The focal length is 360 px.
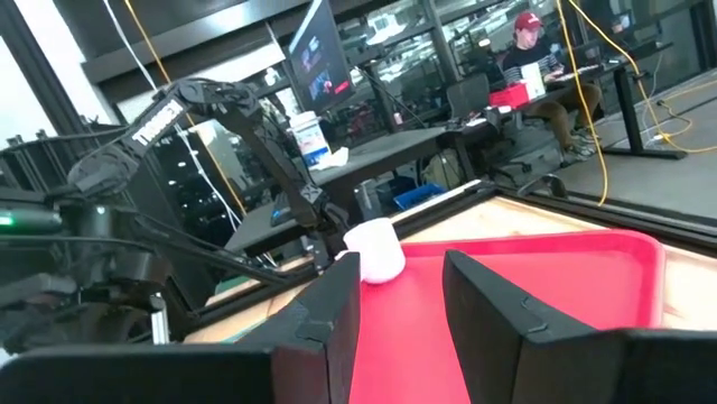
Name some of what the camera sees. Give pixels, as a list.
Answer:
- tray (527, 279)

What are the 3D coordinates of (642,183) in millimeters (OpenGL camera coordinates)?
(1899, 135, -2461)

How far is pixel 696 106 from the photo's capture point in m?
3.306

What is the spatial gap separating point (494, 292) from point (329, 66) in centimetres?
122.7

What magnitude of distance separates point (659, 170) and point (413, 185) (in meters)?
1.915

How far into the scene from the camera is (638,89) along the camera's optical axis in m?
3.229

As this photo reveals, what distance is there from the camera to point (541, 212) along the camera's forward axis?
2.058 ft

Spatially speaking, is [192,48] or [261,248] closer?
[261,248]

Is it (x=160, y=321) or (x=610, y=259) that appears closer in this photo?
(x=610, y=259)

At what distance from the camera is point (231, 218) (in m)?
3.495

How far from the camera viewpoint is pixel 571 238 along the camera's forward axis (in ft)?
1.582

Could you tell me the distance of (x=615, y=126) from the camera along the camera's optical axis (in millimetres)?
3347

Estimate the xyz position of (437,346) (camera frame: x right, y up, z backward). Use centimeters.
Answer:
(8.2, -16.2, -41.0)

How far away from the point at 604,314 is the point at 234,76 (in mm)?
3328

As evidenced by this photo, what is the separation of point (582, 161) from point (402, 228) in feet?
10.190

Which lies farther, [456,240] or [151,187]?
[151,187]

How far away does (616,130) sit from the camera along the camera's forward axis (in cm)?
330.2

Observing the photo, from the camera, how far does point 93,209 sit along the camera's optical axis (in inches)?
17.65
